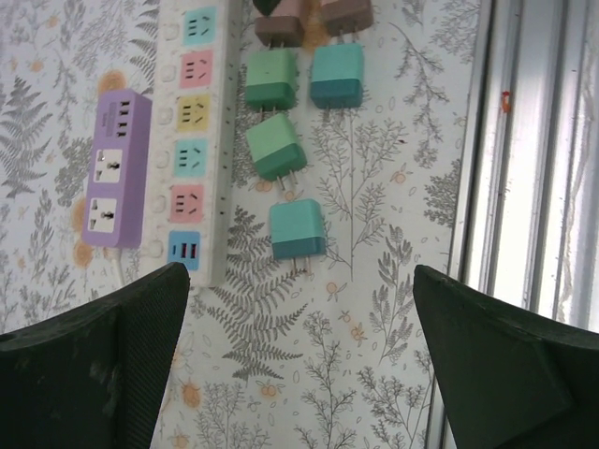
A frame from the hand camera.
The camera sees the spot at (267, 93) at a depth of 0.317 m.
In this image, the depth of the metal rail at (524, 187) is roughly 0.271 m.
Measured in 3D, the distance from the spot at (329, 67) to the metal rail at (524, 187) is 0.177 m.
